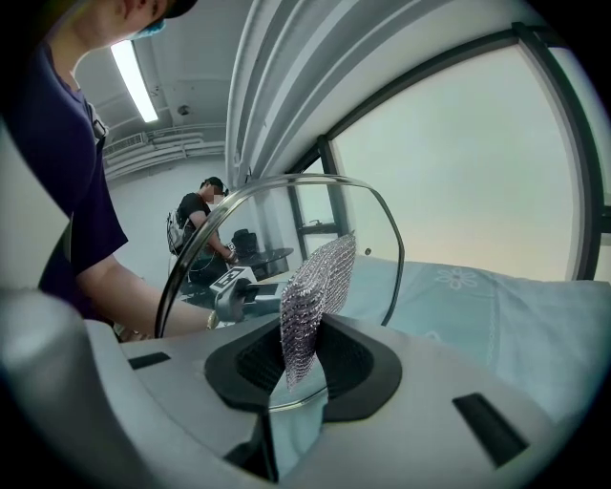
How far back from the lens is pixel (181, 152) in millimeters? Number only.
1927
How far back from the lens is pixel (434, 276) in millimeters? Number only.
408
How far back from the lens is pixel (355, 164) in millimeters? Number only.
1090
